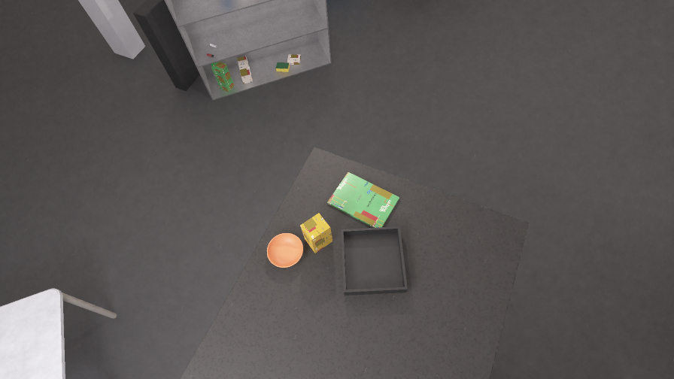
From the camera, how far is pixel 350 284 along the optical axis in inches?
51.28

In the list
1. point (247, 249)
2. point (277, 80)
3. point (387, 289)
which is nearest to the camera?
point (387, 289)

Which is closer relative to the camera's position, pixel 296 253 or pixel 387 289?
pixel 387 289

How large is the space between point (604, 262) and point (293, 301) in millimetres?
1713

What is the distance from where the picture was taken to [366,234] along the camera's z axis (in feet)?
4.54

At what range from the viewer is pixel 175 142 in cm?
257.7

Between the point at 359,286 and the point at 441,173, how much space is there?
4.161 ft

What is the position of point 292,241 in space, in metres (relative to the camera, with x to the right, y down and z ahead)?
(-0.154, 0.183, 1.379)

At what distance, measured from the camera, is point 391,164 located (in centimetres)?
241.1

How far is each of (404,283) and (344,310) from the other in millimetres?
210

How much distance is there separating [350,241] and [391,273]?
0.18 meters

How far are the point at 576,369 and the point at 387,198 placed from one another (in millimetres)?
1275

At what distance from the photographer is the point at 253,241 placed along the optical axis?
2.21 metres

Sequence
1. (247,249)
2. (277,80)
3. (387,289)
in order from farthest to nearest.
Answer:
(277,80) > (247,249) > (387,289)

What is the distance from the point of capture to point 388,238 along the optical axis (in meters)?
1.37

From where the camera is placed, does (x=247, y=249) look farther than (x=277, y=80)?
No

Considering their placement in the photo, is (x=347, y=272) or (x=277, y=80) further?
(x=277, y=80)

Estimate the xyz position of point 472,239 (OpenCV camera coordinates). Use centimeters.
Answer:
(46.7, 17.2, 136.0)

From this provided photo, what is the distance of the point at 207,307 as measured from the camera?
6.715ft

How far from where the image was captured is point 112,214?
2341 mm

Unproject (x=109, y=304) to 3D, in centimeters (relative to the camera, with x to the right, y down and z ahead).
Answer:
(-119.9, 60.4, 208.1)

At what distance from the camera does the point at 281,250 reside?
1371 mm

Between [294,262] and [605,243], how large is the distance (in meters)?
1.75
